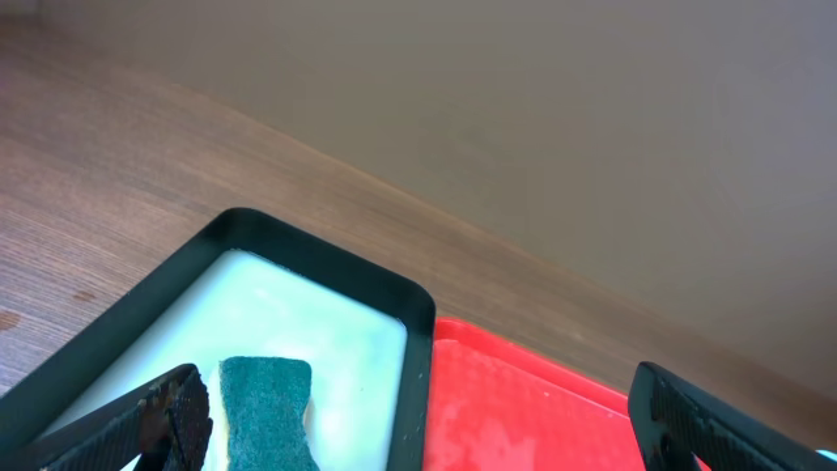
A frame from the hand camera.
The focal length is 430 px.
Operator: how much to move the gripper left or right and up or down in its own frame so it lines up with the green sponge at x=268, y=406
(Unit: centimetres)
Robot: The in-plane displacement from the gripper axis to the green sponge at x=268, y=406 amounts to 8.3 cm to the left and 11.5 cm down.
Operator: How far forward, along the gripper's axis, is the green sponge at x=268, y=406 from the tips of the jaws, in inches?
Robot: 3.9 in in the pointing direction.
